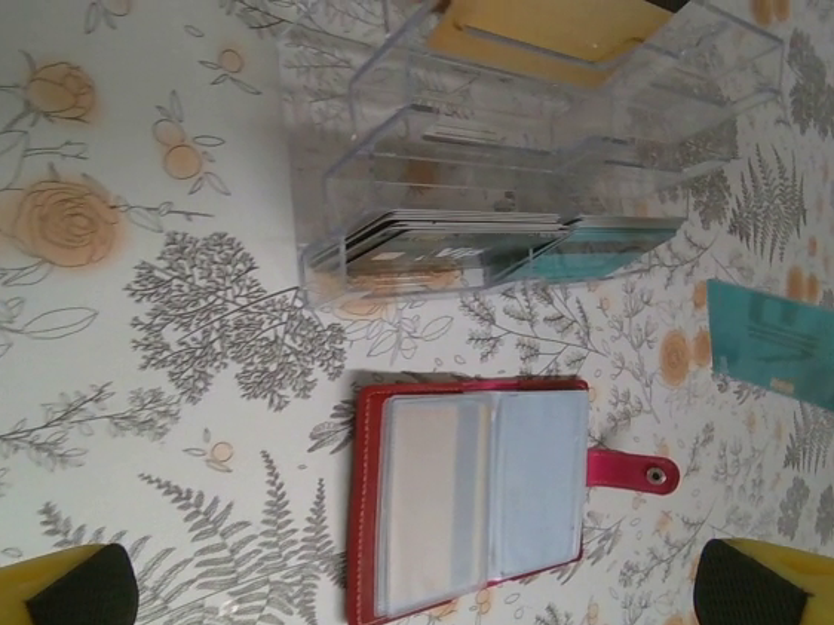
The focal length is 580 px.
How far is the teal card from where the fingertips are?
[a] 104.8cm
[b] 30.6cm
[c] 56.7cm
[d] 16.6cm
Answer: [d] 16.6cm
